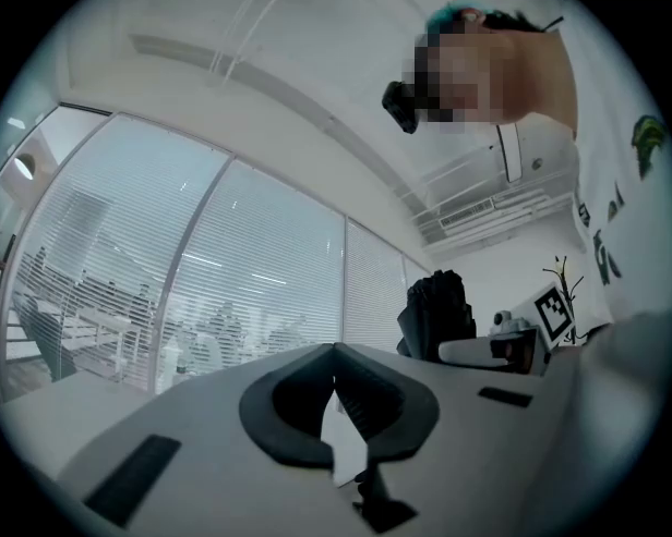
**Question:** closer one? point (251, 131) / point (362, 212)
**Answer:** point (251, 131)

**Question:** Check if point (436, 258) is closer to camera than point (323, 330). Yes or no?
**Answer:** no

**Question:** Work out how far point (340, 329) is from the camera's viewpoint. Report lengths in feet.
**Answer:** about 4.0 ft

